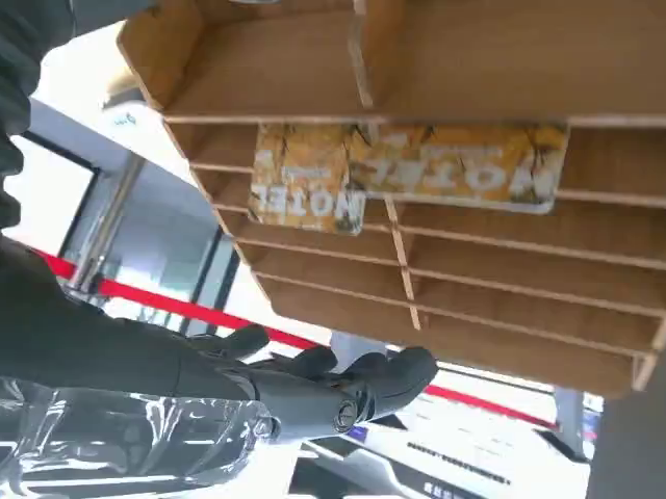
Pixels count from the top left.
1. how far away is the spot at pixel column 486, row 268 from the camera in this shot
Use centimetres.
The spot at pixel column 486, row 268 sits 19.6 centimetres from the camera.
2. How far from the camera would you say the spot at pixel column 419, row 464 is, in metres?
The depth of the spot at pixel column 419, row 464 is 7.300 metres.
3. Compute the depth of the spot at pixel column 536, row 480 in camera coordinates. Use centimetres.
In this image, the depth of the spot at pixel column 536, row 480 is roughly 643.8 centimetres.
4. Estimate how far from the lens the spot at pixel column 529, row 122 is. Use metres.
The distance between the lens and the spot at pixel column 529, row 122 is 0.131 metres.
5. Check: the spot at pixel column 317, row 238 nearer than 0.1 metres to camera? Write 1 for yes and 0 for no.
0
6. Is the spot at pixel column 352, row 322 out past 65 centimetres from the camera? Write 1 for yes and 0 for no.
0
